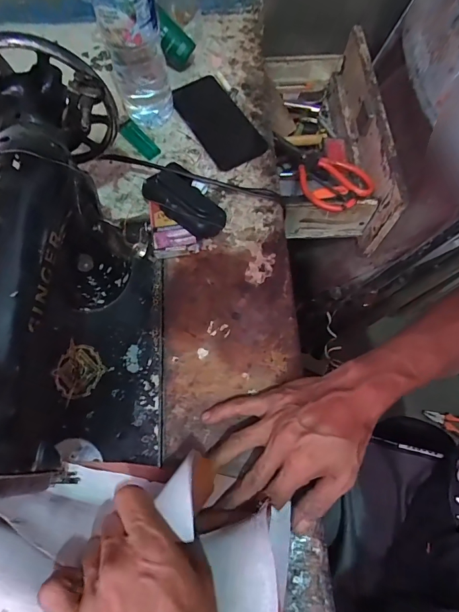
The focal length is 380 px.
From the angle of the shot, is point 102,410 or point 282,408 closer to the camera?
point 282,408

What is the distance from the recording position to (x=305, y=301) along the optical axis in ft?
2.495

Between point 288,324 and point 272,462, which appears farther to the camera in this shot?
point 288,324

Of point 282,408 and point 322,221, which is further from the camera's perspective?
point 322,221

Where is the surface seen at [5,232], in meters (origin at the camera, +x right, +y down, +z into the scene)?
(-0.158, -0.052, 0.266)

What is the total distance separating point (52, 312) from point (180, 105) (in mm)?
327

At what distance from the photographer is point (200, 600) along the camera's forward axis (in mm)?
239

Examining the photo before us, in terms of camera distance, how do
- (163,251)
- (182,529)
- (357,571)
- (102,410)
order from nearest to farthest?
(182,529) → (102,410) → (163,251) → (357,571)

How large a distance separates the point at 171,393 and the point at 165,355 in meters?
0.043

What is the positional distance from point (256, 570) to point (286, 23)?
1.232m

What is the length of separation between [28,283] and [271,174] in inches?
13.56

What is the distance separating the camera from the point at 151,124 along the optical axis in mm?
522

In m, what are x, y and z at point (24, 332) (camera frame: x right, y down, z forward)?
(-0.143, 0.018, 0.262)

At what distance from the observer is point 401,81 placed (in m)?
0.728

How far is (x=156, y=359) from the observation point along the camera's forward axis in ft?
1.352

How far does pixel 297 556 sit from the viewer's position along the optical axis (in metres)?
0.340

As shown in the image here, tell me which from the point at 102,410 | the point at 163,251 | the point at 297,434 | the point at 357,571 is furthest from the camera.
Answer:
the point at 357,571

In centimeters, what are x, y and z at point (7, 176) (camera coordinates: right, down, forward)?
(-16.3, -9.5, 27.5)

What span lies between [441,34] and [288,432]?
1.649 feet

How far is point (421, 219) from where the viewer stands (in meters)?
0.560

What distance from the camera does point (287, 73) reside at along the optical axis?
69.1cm

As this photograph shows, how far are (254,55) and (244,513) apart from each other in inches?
23.99

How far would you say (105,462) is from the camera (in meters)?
0.371
